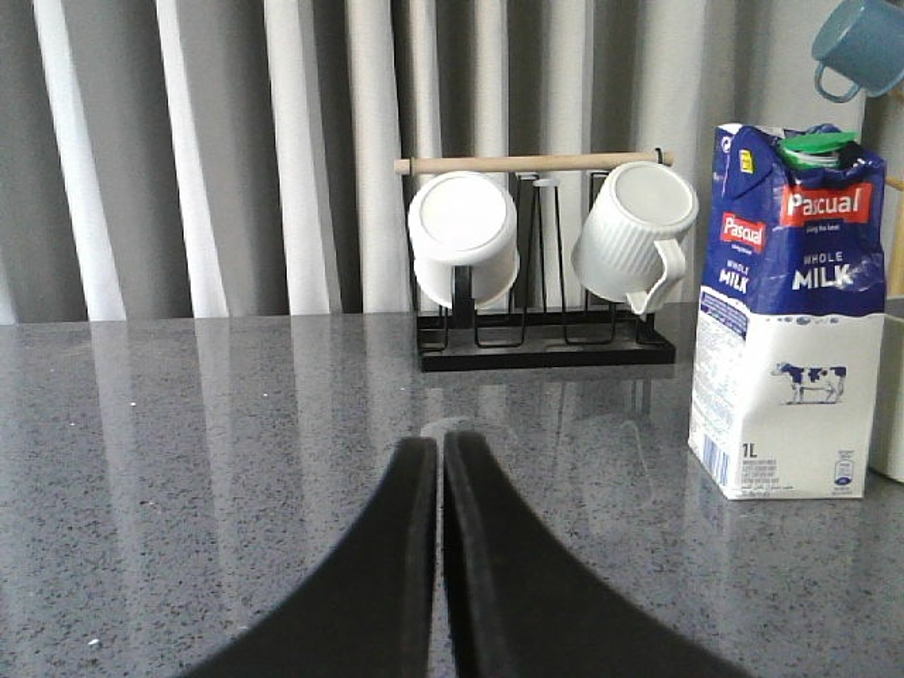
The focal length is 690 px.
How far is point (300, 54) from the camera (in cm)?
69.8
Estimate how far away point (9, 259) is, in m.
0.76
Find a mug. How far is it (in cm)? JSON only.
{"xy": [626, 254], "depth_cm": 54.8}
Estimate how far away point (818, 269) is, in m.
0.34
